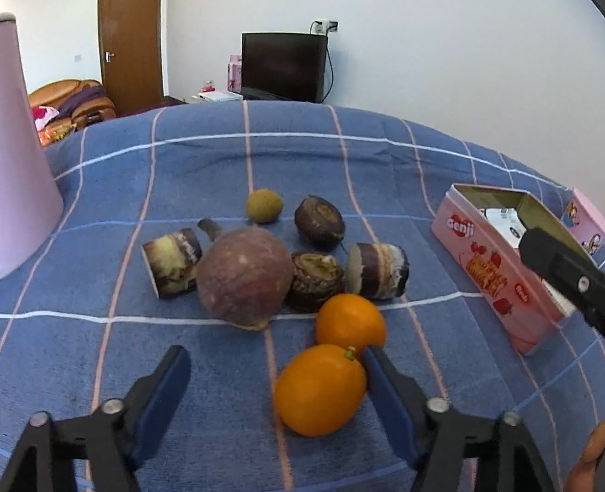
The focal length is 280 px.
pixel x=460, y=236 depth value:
20.9 cm
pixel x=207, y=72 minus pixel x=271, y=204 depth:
214.9 cm
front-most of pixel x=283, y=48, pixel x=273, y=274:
pixel x=273, y=274
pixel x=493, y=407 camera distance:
11.6 cm
